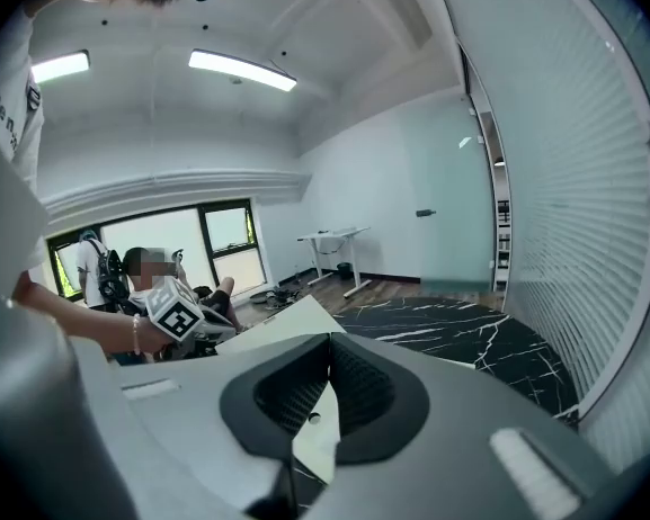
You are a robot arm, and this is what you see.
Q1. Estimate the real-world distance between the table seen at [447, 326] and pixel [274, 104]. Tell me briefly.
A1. approx 3.59 m

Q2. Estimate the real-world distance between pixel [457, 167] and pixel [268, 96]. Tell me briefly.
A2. approx 2.92 m

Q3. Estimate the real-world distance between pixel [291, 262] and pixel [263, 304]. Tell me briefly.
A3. approx 1.09 m

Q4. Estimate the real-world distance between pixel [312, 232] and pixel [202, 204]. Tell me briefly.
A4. approx 2.08 m

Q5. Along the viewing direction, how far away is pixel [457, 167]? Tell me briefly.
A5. 1.39 m, roughly.

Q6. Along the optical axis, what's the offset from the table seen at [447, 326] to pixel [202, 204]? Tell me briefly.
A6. It's 1.94 m deeper.

